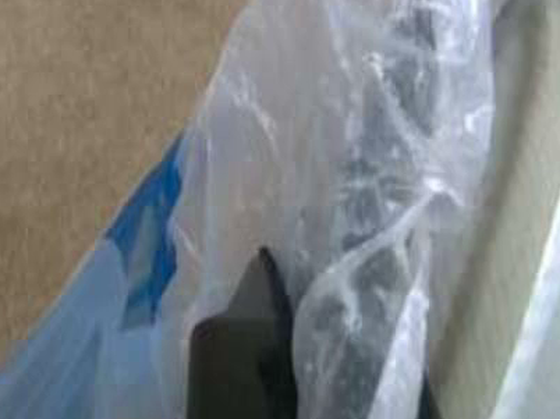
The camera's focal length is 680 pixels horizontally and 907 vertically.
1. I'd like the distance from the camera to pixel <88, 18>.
20 inches
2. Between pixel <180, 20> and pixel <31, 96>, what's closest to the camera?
pixel <31, 96>
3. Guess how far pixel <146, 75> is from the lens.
20 inches
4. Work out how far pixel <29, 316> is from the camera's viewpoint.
16 inches
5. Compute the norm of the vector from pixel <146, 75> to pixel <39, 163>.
4 inches
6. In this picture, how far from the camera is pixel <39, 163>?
18 inches
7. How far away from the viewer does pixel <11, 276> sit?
16 inches
